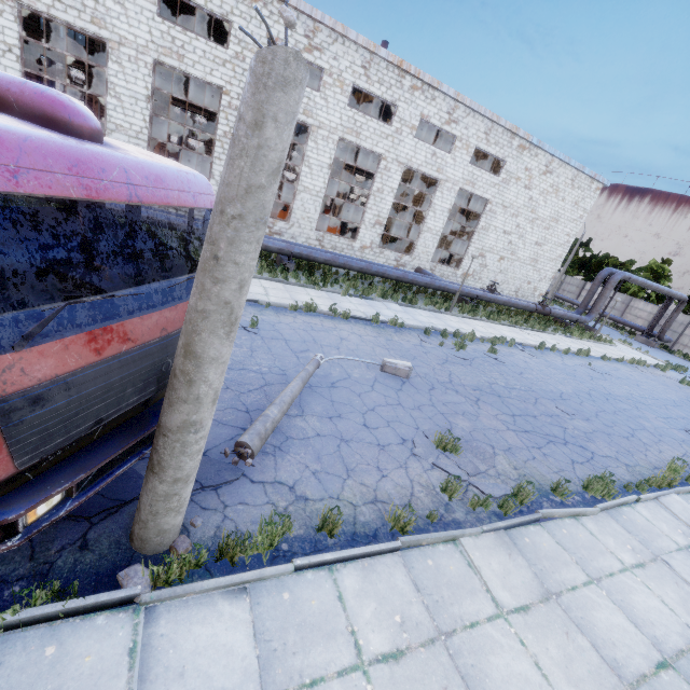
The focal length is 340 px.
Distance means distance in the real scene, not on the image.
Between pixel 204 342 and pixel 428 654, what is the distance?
3931 millimetres

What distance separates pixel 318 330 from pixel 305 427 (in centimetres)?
508

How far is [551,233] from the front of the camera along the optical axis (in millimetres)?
27922

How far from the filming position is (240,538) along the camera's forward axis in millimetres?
4145

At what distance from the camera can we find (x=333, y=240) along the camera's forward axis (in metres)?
21.6

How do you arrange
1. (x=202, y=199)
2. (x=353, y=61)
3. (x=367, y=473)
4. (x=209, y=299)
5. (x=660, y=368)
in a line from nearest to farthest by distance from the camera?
(x=209, y=299) → (x=202, y=199) → (x=367, y=473) → (x=353, y=61) → (x=660, y=368)

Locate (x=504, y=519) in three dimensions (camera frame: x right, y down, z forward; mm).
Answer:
(2672, 2926, 5797)

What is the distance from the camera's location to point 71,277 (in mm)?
3703

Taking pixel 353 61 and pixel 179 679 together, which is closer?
pixel 179 679

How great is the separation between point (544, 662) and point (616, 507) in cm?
462

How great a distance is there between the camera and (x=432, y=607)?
4.08 metres

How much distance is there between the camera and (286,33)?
223cm

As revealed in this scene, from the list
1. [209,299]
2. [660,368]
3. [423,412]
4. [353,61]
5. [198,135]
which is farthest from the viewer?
[198,135]

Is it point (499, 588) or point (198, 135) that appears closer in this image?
point (499, 588)

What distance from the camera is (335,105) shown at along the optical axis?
59.9ft

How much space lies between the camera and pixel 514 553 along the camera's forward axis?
512 cm

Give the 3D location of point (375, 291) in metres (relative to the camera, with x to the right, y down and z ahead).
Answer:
(1.64, -2.84, 18.39)

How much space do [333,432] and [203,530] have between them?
9.51ft

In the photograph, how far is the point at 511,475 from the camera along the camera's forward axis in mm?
6992

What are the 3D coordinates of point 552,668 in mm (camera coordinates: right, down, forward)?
(2322, 3624, 3859)

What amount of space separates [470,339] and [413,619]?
12867 millimetres

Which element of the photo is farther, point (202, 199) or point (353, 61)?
point (353, 61)

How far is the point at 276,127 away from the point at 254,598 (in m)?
4.35
